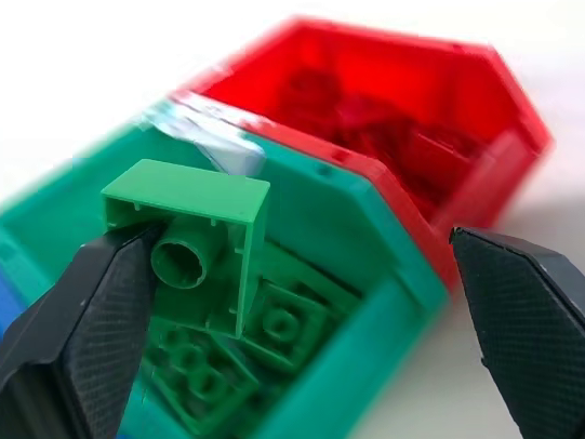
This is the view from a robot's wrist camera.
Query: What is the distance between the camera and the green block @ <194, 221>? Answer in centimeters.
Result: 9.6 cm
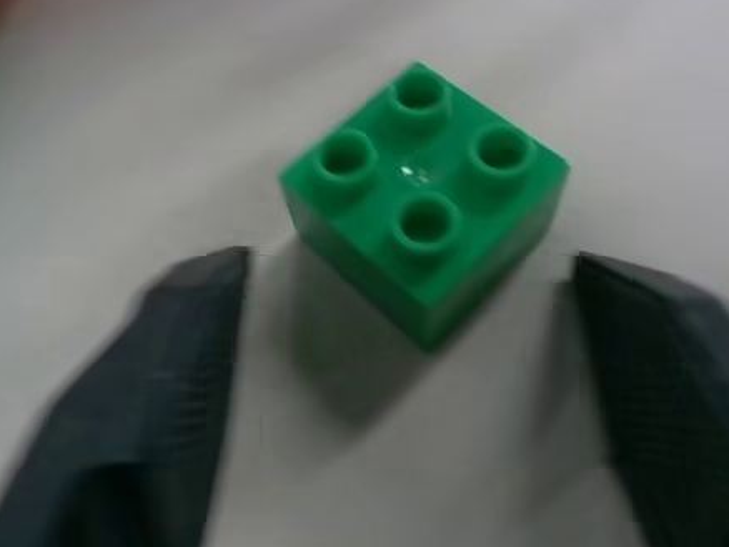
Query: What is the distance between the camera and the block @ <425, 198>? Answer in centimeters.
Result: 9.0 cm
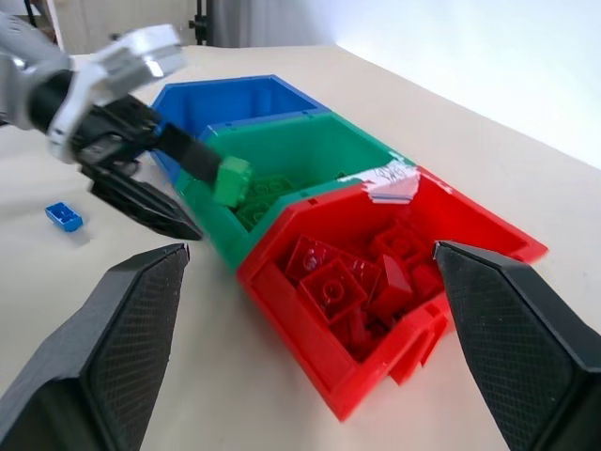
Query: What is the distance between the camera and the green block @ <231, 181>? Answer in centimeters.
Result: 27.0 cm
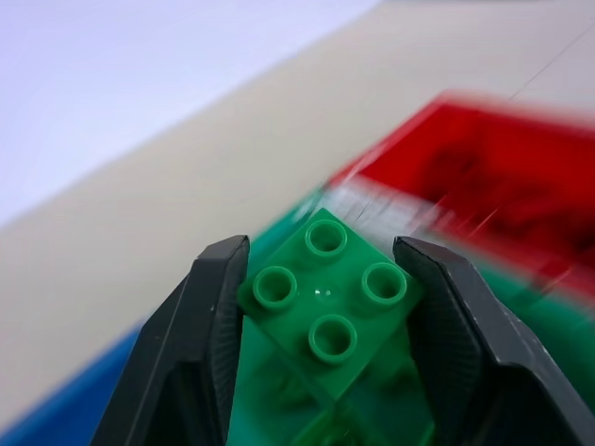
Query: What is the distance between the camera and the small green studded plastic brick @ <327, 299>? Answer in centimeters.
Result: 8.2 cm
